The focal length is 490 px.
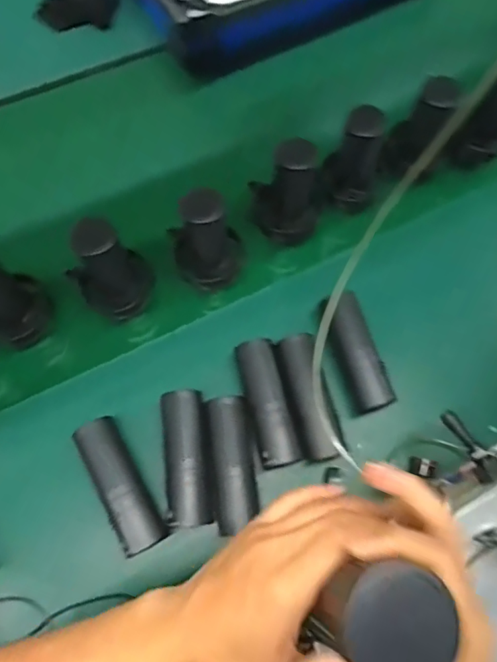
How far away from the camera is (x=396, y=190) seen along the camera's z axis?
0.56 metres

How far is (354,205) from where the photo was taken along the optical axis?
0.77 meters

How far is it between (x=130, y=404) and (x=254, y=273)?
26.6cm

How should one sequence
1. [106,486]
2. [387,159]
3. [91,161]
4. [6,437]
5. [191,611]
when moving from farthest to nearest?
[91,161]
[387,159]
[6,437]
[106,486]
[191,611]

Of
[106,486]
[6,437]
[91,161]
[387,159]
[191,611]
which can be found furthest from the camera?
[91,161]

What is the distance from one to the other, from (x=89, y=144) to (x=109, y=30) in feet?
0.80

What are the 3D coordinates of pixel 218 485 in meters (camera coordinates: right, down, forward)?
(-0.036, 0.186, 0.588)

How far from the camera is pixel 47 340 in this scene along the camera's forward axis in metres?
0.74

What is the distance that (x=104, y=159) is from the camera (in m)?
0.88

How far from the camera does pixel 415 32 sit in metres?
0.99

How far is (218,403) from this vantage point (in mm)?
622

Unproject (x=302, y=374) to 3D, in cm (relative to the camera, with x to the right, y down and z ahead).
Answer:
(7.1, 5.7, 64.1)

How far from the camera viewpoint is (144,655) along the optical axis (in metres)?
0.28

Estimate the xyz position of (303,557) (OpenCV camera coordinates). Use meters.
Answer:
(0.029, 0.120, 0.258)

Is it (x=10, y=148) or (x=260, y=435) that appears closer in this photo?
(x=260, y=435)

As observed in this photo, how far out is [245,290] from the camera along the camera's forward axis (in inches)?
29.49

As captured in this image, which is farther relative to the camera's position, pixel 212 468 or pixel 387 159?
pixel 387 159

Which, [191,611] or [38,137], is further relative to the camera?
[38,137]

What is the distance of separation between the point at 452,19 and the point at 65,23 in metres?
0.76

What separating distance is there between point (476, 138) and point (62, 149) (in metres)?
0.69

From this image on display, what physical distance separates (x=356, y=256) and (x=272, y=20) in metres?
0.53

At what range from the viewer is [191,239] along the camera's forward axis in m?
0.70

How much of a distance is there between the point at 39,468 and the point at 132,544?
0.18 meters
